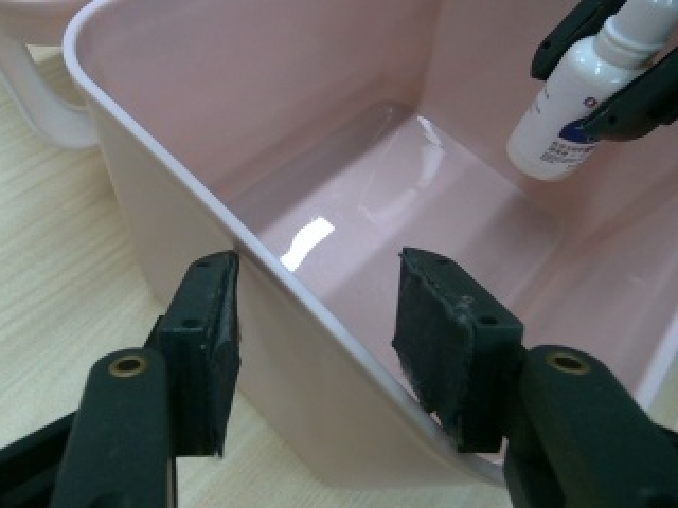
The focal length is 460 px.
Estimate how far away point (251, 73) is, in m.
0.192
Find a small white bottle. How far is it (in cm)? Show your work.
Position in the image: (600, 64)
Endpoints: (562, 57), (615, 92)
Size in the image = √((615 − 562)² + (92 − 57)²) = 64 px
Actual size ≈ 2.2 cm
Distance from the camera = focal length × actual size / size in the image = 460 × 2.2 / 64 = 15.8 cm
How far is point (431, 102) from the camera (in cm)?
29.4
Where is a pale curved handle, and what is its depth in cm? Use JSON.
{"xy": [58, 119], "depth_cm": 18.5}
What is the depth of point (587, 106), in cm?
16.7
